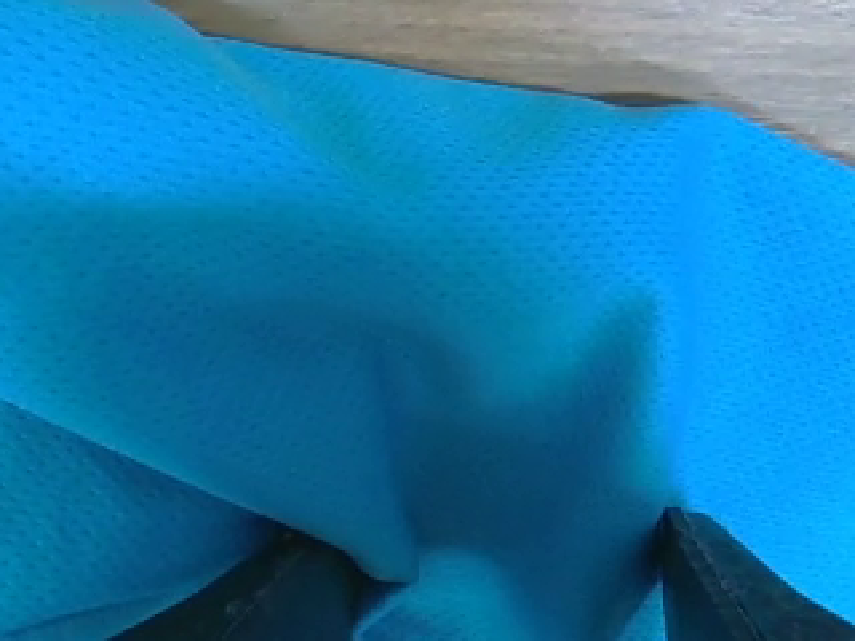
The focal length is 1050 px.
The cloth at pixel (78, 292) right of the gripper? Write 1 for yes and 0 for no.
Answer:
0
